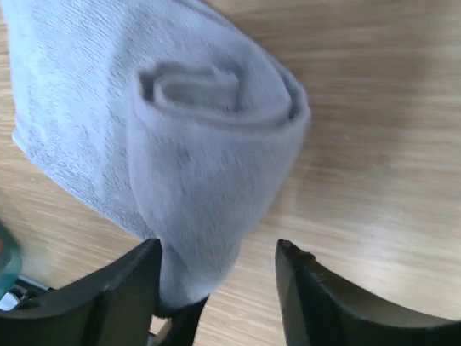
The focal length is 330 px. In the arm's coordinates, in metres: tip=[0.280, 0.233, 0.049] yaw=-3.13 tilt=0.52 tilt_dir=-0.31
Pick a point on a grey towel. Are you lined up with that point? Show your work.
Grey towel: pixel (156, 112)
Where the gripper would land: (250, 199)
Gap right in the picture: about -0.024 m
Gap up in the picture: about 0.057 m
Picture right, in the arm's axes = (cos(yaw), sin(yaw)) = (cos(-3.13), sin(-3.13)) = (-1.000, -0.012)
Picture up, in the arm's axes = (-sin(yaw), cos(yaw)) = (0.012, -1.000)
Move = gap right * picture right + gap up * picture up = -0.024 * (-1.000, -0.012) + 0.057 * (0.012, -1.000) = (0.025, -0.057) m
Target = tip + move = (0.280, 0.233) + (0.025, -0.057) = (0.305, 0.176) m
Distance to move = sqrt(0.025^2 + (-0.057)^2) = 0.062 m
Lined up (within 0.02 m)? 0.062 >= 0.02, so no
